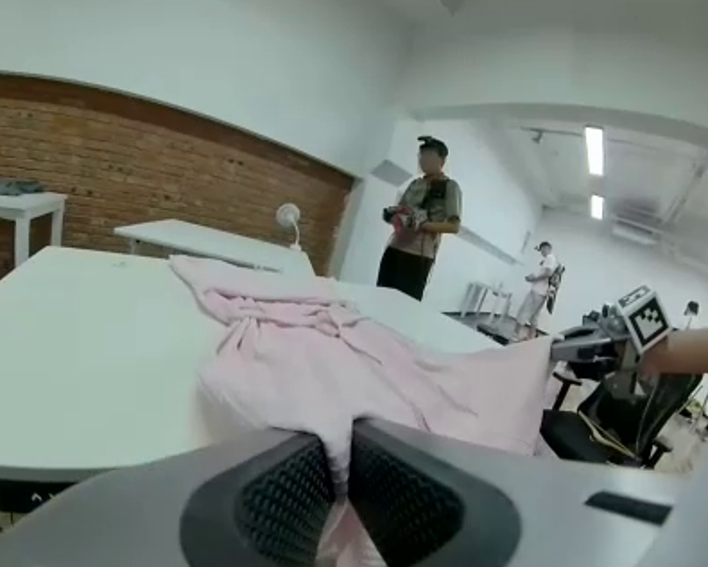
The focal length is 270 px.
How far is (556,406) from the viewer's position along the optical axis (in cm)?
120.0

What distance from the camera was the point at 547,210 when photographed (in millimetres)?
5455

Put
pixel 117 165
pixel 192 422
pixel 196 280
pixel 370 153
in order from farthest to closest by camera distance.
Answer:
pixel 370 153 > pixel 117 165 > pixel 196 280 > pixel 192 422

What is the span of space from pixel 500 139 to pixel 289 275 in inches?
171.22

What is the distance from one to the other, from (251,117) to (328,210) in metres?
1.041

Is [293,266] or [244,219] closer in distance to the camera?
[293,266]

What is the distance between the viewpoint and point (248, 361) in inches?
12.48

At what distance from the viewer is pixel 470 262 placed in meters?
4.456

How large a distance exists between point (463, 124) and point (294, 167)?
90.52 inches

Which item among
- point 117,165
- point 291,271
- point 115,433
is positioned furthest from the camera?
point 117,165

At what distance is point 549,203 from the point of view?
5.387 m

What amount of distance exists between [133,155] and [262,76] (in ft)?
3.266

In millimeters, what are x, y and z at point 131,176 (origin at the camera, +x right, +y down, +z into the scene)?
(-1395, -694, 1355)

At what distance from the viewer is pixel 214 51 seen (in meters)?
1.284

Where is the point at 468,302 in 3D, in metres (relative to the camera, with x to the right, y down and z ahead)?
(2.161, 0.345, 4.919)

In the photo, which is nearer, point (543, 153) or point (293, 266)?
point (293, 266)

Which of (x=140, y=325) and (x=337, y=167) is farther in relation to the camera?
(x=337, y=167)

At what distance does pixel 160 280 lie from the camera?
1.549ft

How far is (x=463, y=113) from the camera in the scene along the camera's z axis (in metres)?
1.948

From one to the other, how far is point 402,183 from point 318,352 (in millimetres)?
2474

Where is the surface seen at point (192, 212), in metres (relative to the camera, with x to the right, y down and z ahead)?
(-1.122, -0.506, 1.693)

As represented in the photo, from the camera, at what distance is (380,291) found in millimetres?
1059

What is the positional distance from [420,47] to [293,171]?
1706mm
